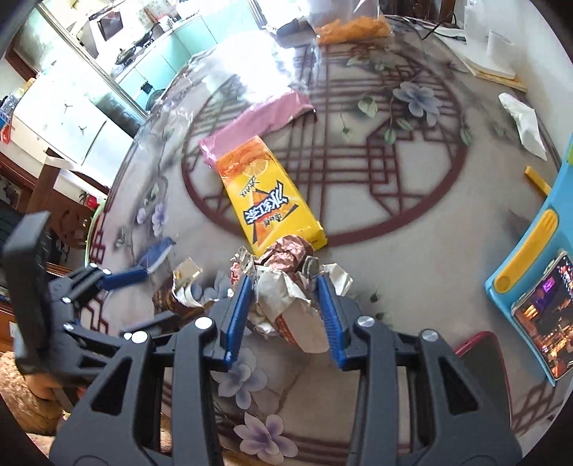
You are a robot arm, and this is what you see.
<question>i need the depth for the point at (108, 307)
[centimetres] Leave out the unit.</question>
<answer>26.3</answer>
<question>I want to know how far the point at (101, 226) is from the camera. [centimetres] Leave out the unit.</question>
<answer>34.7</answer>
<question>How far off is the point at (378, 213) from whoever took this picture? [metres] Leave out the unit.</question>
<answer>0.191</answer>
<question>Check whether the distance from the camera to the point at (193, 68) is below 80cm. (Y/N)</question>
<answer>Y</answer>
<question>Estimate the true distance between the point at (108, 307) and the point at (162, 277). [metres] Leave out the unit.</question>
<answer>0.163</answer>
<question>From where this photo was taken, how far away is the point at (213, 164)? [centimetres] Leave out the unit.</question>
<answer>25.1</answer>
